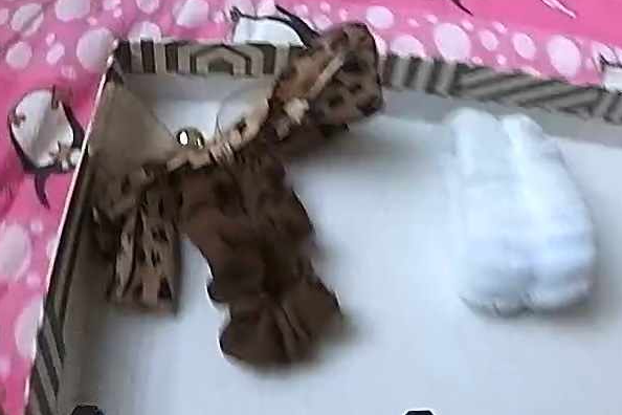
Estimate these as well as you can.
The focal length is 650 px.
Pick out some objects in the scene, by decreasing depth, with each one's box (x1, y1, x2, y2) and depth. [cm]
1. brown leopard print scrunchie: [95, 23, 383, 366]; 22.9 cm
2. white folded towel: [448, 108, 596, 314]; 21.4 cm

